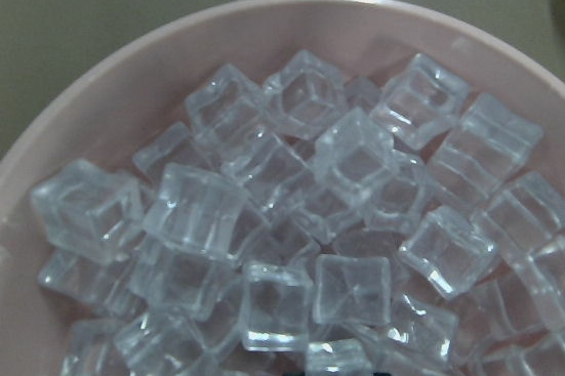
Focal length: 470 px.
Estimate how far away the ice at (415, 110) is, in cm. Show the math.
True size ≈ 2.8 cm
Edges: (396, 135), (446, 71)
Size in pixels = √((446 - 396)² + (135 - 71)²) = 81 px
Distance = focal length · true size / size in pixels = 470 · 2.8 / 81 = 16.2 cm
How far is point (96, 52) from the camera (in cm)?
24.0
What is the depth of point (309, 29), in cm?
15.6
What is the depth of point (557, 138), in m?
0.156
